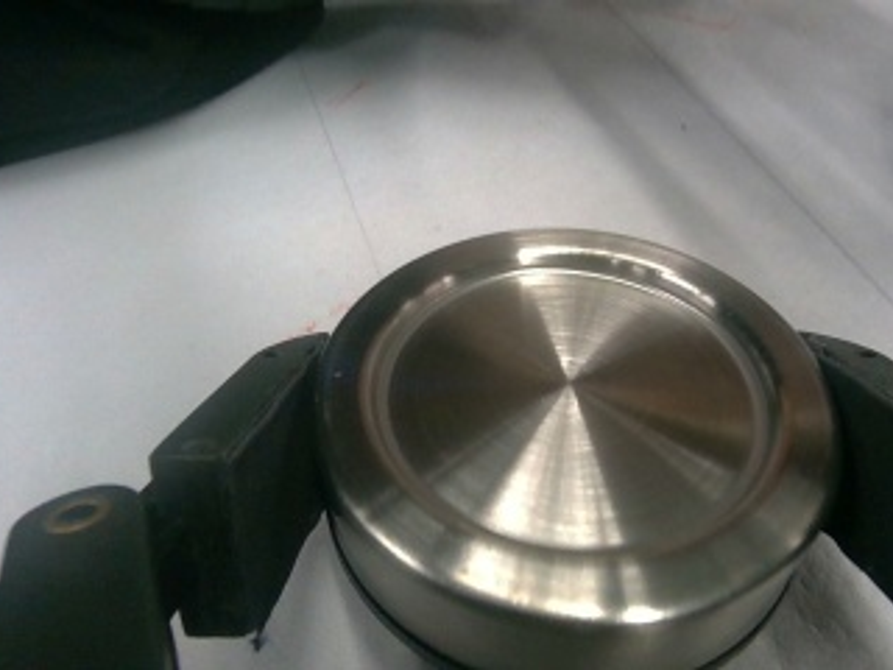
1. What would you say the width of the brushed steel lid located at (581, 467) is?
Measured across, the brushed steel lid located at (581, 467) comes to 2.4 in.
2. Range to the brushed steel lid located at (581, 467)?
In this image, the depth of the brushed steel lid located at (581, 467) is roughly 2.8 in.
